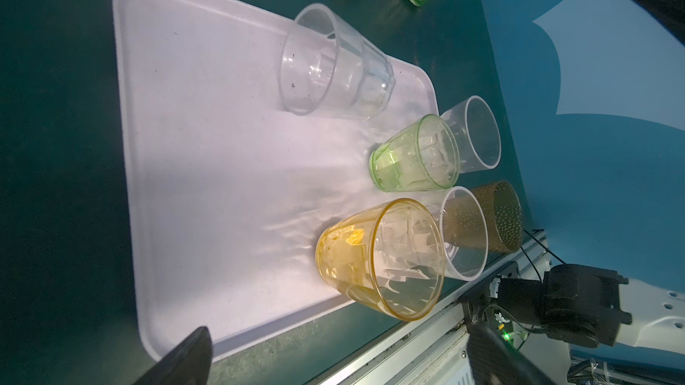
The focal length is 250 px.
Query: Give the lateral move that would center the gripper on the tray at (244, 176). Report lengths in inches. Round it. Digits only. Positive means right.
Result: -3
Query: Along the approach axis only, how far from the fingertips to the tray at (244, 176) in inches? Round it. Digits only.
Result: 5
